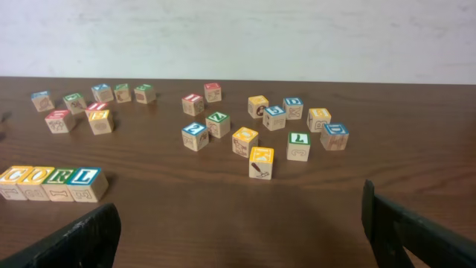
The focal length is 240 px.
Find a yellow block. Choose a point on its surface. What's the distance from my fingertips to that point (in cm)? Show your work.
Where the fingertips would meet: at (235, 221), depth ~ 9.5 cm
Yellow block: at (262, 155), depth ~ 31.7 cm
Forward = object depth - fingertip depth = 31.7 - 9.5 = 22.2 cm
Right of the fingertips ~ 3.5 cm
Down from the fingertips ~ -0.6 cm
Total distance = sqrt(forward**2 + right**2 + down**2) = sqrt(22.2**2 + 3.5**2 + (-0.6)**2) = 22.5 cm
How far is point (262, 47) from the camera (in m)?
0.559
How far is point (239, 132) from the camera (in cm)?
36.0
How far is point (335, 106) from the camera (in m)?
0.492
